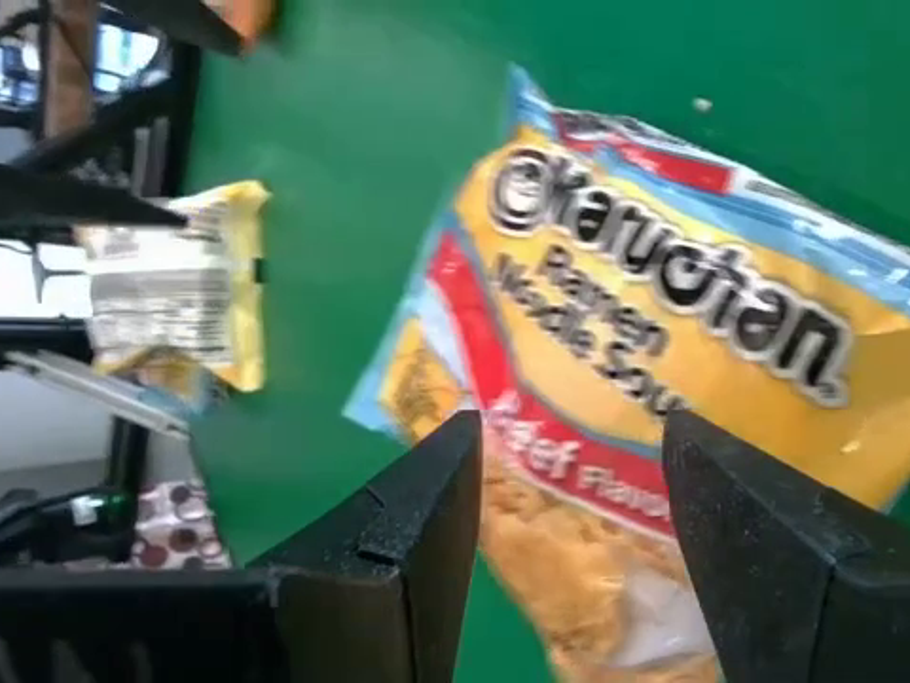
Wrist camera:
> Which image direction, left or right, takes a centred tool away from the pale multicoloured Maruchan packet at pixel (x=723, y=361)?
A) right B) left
B
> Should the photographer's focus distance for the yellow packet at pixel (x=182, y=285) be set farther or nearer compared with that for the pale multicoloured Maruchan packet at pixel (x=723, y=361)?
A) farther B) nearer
A
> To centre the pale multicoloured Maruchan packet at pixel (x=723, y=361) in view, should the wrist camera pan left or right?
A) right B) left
A
